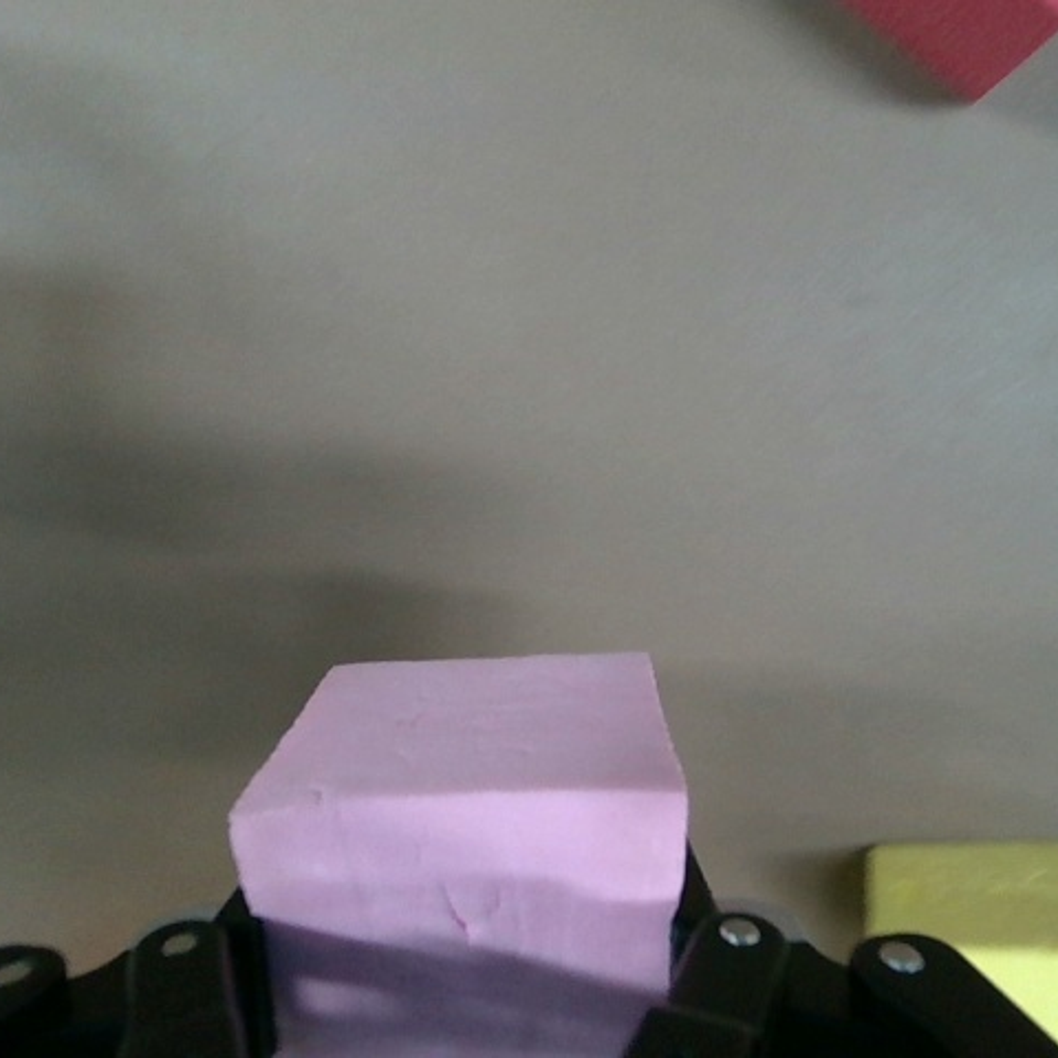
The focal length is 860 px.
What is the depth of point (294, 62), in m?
0.274
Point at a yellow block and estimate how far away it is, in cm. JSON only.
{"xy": [1043, 924], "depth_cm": 23.7}
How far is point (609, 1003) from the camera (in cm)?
11.8
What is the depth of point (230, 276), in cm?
28.6
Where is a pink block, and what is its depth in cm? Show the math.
Pixel: (459, 838)
Edge pixels: (234, 856), (682, 856)
Apparent size = 682 - 234 = 448 px
Real size ≈ 6.1 cm
Distance from the camera = focal length × real size / apparent size = 860 × 6.1 / 448 = 11.7 cm
